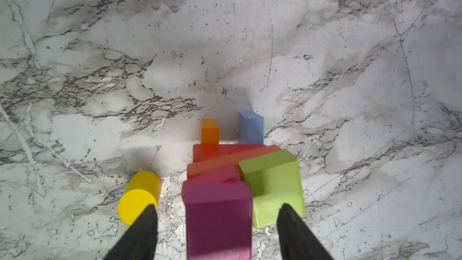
From the yellow cylinder at <143, 189>, is the gripper toward the right or left edge of the image?
right
Is the green cube at <272, 177> horizontally offset to the right of the gripper? Yes or no?
Yes.
To get the small blue painted wooden cube at <251, 122> over to the yellow cylinder at <143, 189>, would it have to go right or left in the image?
left
Could you check if the yellow cylinder at <143, 189> is to the left or right of the magenta-pink cube at <218, 204> in this image?
left
The magenta-pink cube at <218, 204> doesn't move, so does the yellow cylinder at <143, 189> have to travel farther from the camera or closer to the camera to get to it?
closer
Ignoring horizontal offset, is the small blue painted wooden cube at <251, 122> down or up from the magenta-pink cube at <218, 204> in the frame?
up
